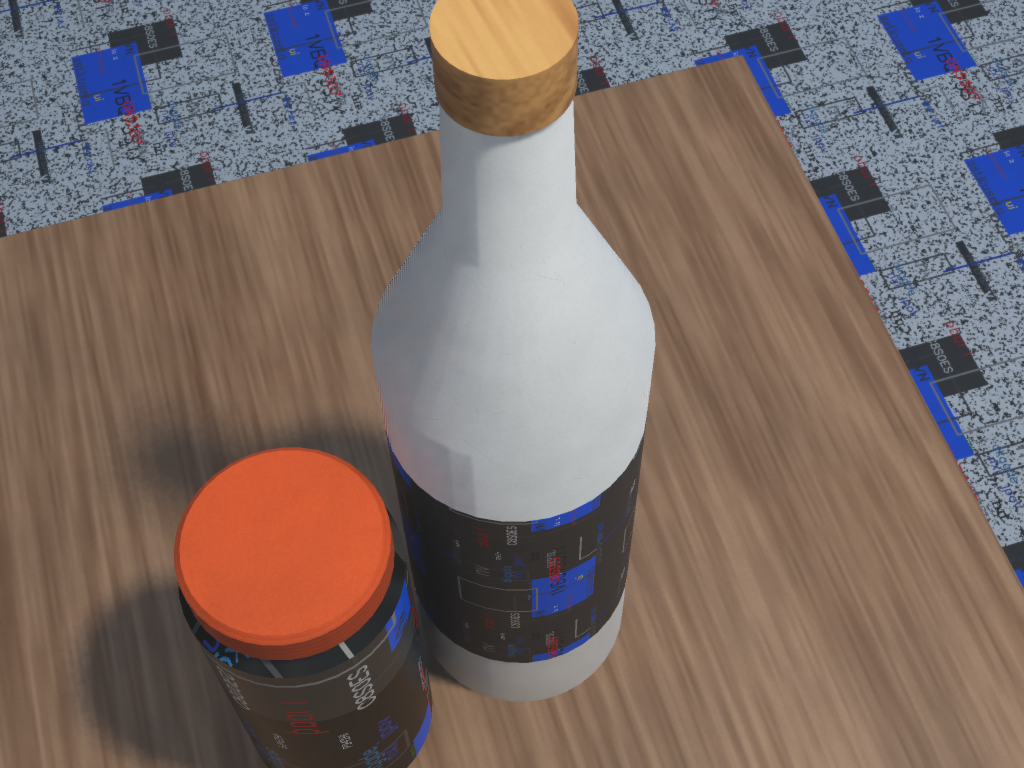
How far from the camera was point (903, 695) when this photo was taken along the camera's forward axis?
53.4cm

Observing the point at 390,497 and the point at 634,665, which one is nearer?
the point at 634,665

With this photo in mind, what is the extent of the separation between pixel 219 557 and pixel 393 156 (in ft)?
1.00

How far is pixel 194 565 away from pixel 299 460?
0.136 ft

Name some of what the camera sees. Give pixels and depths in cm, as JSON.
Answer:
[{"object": "jar", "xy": [306, 611], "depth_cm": 39.5}]

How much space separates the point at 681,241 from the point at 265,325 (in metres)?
0.18

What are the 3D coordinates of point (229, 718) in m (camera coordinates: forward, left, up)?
(0.533, 0.102, -0.121)

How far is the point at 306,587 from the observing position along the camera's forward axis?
1.309 feet

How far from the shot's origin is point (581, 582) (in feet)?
1.50

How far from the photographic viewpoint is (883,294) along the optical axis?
1.53 meters

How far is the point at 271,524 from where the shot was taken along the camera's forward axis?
0.41 metres

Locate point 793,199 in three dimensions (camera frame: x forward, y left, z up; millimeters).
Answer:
(650, -124, 81)

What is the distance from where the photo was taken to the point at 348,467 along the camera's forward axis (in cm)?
41.8

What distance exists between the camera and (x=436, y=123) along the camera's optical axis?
1658 mm

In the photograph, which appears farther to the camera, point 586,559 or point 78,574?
point 78,574

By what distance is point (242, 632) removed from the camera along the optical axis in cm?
39.3

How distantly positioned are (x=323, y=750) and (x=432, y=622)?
6.5 centimetres

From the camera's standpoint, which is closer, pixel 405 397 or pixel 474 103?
pixel 474 103
